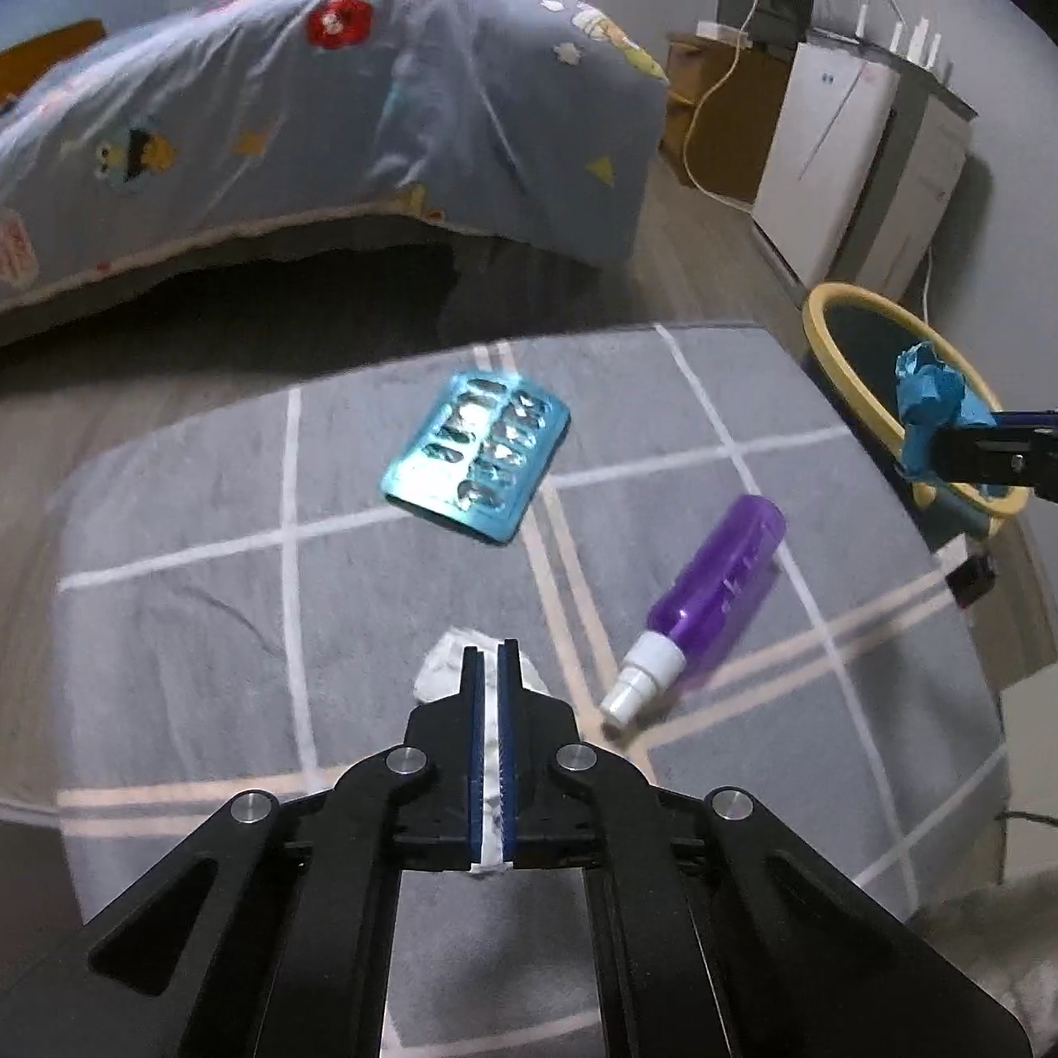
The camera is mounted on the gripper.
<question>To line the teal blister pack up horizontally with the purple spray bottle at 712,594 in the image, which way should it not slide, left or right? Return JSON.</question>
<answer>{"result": "left"}</answer>
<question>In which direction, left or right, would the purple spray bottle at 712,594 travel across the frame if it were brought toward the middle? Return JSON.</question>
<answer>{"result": "left"}</answer>
